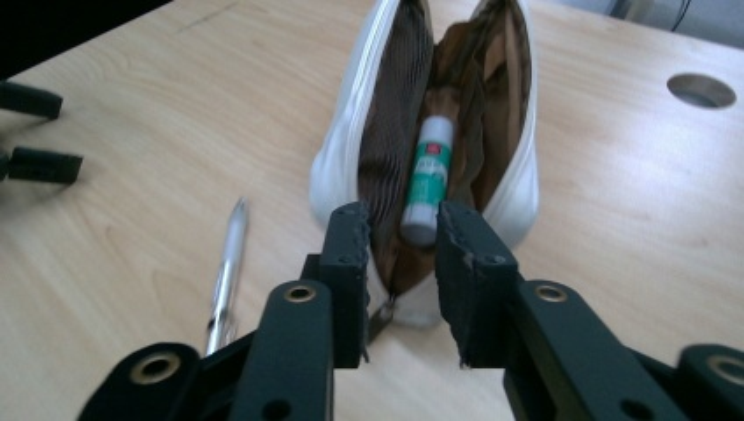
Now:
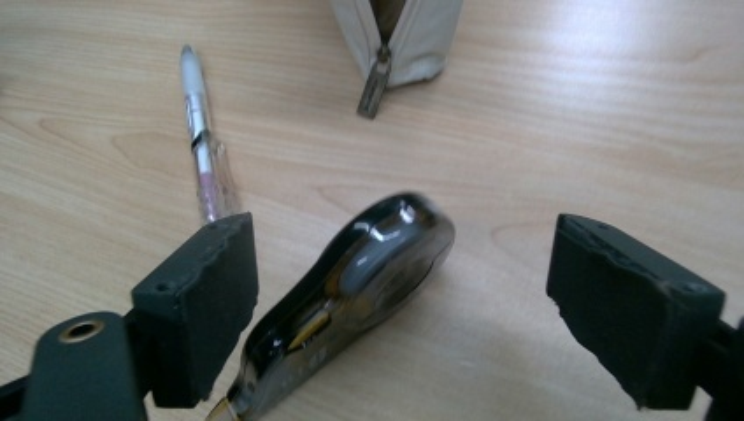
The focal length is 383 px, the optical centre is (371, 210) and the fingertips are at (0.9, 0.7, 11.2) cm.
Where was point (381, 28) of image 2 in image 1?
[391, 289]
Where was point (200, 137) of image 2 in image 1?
[218, 318]
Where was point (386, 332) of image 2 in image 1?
out of view
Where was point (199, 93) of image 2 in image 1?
[233, 262]
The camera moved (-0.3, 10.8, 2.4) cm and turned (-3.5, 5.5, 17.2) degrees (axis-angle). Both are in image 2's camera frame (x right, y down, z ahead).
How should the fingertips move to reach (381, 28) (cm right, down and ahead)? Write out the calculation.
Same point in image 1: (391, 289)
Lens distortion: small
Without the rotation = (391, 289) rotated by (3.5, -5.5, -17.2) degrees = (373, 261)
Parallax in y = 261 - 28 = 233 px
Pixels from centre = 261 - 210 = 51 px
Depth = (focal length × move down - pixels from centre × move ahead) / parallax = (383 × 10.8 - 51 × 2.4) / 233 = (4136.4 - 122.4) / 233 = 4014 / 233 = 17.2 cm
Right of the camera = (x - centre x) × depth / focal length = (381 - 371) × 17.2 / 383 = 0.4 cm
Down from the camera = (y - centre y) × depth / focal length = (28 - 210) × 17.2 / 383 = -8.2 cm
Offset = (right, down, depth) - fingertips = (0.4, -8.2, 17.2) - (0.9, 0.7, 11.2) = (-0.5, -8.9, 6.0) cm
Would closing now pinch that exact spot? no
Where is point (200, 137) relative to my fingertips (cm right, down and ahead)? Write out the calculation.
Same point in image 1: (218, 318)
Lens distortion: small
Without the rotation = (218, 318) rotated by (3.5, -5.5, -17.2) degrees = (214, 344)
Parallax in y = 344 - 137 = 207 px
Pixels from centre = 344 - 210 = 134 px
Depth = (focal length × move down - pixels from centre × move ahead) / parallax = (383 × 10.8 - 134 × 2.4) / 207 = (4136.4 - 321.6) / 207 = 3814.8 / 207 = 18.4 cm
Right of the camera = (x - centre x) × depth / focal length = (200 - 371) × 18.4 / 383 = -8.2 cm
Down from the camera = (y - centre y) × depth / focal length = (137 - 210) × 18.4 / 383 = -3.5 cm
Offset = (right, down, depth) - fingertips = (-8.2, -3.5, 18.4) - (0.9, 0.7, 11.2) = (-9.1, -4.2, 7.2) cm
Would closing now pinch that exact spot? no
